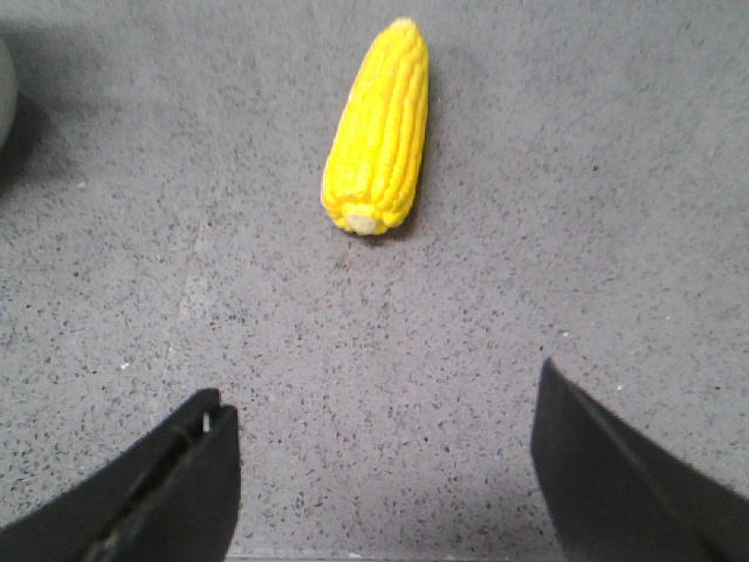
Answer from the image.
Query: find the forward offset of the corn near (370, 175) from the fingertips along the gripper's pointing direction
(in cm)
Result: 19.7cm
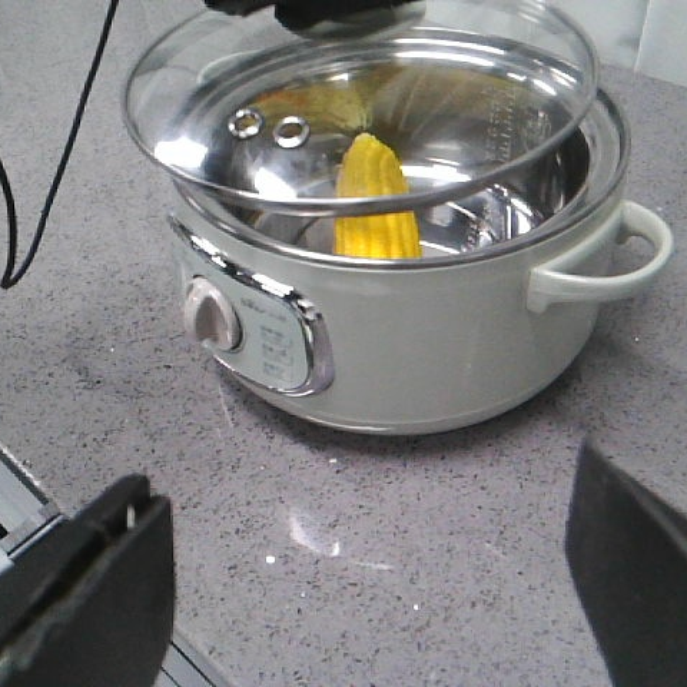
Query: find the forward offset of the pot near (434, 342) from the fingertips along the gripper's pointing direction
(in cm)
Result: 20.0cm
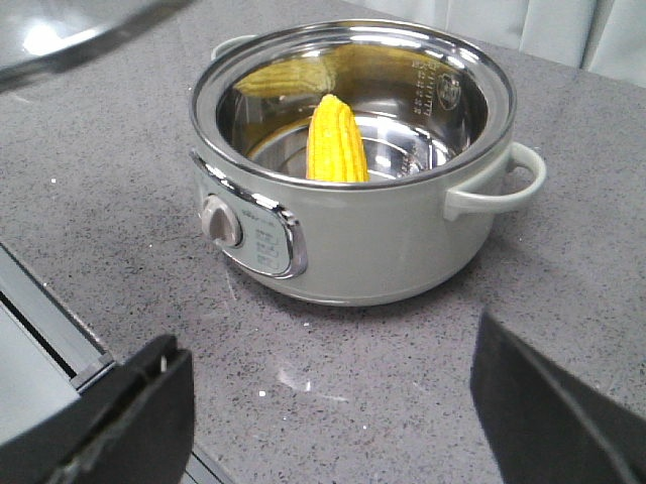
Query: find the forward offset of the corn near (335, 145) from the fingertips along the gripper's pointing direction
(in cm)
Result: 28.6cm
